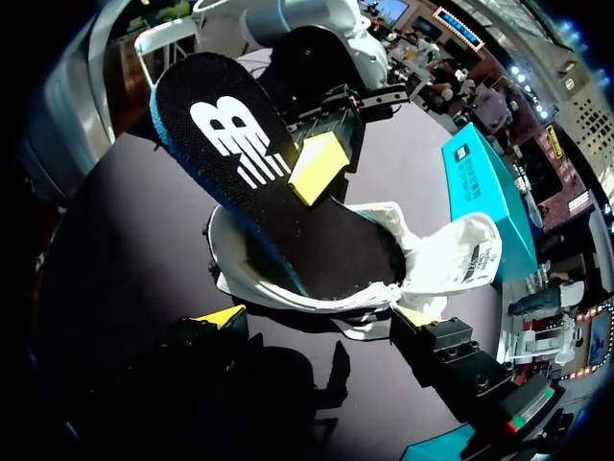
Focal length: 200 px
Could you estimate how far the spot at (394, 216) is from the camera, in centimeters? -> About 14.6 centimeters.
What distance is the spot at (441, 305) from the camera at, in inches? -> About 8.5 inches.
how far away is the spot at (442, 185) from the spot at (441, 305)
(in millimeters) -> About 332 millimeters.
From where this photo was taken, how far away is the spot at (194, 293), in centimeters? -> About 17.1 centimeters.
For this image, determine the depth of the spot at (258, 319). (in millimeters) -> About 188 millimeters.
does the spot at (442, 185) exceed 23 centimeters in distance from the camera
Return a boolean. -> True
